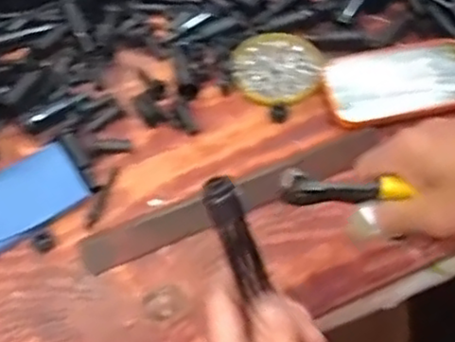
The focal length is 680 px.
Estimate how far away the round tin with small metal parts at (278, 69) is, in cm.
65.6
